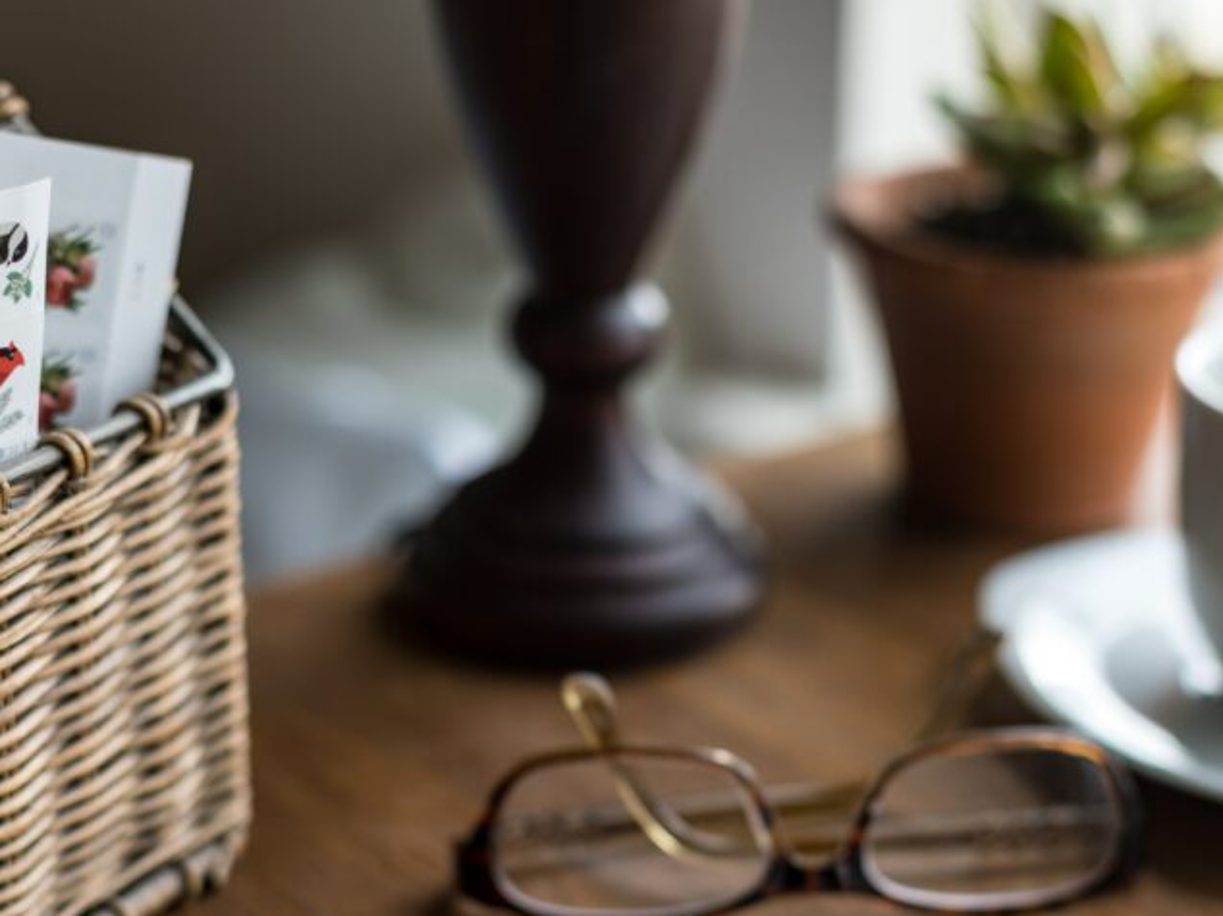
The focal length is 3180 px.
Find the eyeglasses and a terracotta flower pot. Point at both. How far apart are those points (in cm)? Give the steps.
Eyeglasses: at (760, 832), depth ≈ 65.7 cm
Terracotta flower pot: at (1021, 359), depth ≈ 79.7 cm
Difference across the image ≈ 13.0 cm
Depth difference = 79.7 − 65.7 = 14.0 cm
Total distance = √(difference across the image² + depth difference²) = √(13.0² + 14.0²) = 19.1 cm
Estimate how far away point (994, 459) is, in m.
0.820
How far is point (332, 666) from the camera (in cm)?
75.2
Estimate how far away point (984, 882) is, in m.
0.662
